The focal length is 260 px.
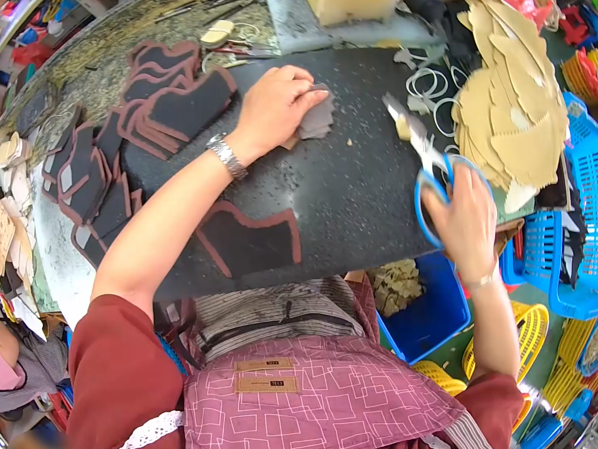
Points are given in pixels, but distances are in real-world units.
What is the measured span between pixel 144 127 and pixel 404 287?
36.74 inches

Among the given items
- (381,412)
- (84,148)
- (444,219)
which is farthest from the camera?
(84,148)

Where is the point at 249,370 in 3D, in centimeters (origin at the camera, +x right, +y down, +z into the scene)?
(-4.7, 14.0, 21.2)

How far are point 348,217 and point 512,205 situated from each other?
25.5 centimetres

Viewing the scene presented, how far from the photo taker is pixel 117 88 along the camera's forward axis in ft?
1.020

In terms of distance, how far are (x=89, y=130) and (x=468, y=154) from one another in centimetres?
55.7

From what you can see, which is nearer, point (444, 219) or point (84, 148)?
point (444, 219)

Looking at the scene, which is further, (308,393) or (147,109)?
(147,109)

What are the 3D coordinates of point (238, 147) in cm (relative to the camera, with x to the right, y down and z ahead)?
(-5.9, -7.6, 23.9)

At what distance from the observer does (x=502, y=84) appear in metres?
0.230

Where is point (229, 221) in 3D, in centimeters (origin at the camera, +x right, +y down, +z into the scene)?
(-8.6, -0.3, 31.0)

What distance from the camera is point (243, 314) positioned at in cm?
36.9

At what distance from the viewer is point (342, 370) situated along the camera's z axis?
0.724 feet

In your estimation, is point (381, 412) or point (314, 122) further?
point (314, 122)

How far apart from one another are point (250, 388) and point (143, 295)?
0.143m

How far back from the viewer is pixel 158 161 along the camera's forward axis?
30.1cm

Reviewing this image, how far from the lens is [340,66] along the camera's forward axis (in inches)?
11.47

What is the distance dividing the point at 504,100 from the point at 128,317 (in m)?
0.501

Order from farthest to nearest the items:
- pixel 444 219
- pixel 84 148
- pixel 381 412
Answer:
pixel 84 148 → pixel 444 219 → pixel 381 412

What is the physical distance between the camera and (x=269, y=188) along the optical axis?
1.015 ft

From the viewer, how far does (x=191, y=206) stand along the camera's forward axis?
238 mm

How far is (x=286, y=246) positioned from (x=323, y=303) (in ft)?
0.463

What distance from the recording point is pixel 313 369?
0.223 meters
